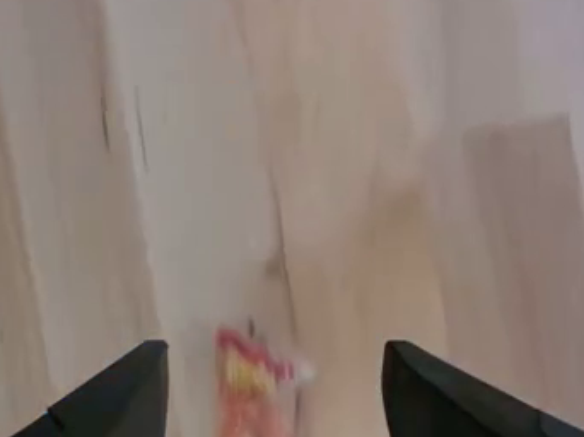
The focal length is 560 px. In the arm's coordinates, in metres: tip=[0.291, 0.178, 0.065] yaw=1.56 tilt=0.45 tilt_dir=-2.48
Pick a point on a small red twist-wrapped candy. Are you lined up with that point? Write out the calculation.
Small red twist-wrapped candy: pixel (251, 431)
Where the gripper would land: (332, 333)
Error right in the picture ≈ -0.023 m
Error up in the picture ≈ -0.029 m
Picture right, in the arm's axes = (cos(yaw), sin(yaw)) = (cos(1.56), sin(1.56)) = (0.011, 1.000)
Picture up, in the arm's axes = (-sin(yaw), cos(yaw)) = (-1.000, 0.011)
Move = error right * picture right + error up * picture up = -0.023 * (0.011, 1.000) + (-0.029) * (-1.000, 0.011) = (0.029, -0.023) m
New position = tip + move = (0.291, 0.178) + (0.029, -0.023) = (0.320, 0.155) m
Distance to move = sqrt(0.029^2 + (-0.023)^2) = 0.037 m
Lined up (within 0.02 m)? 0.037 >= 0.02, so no
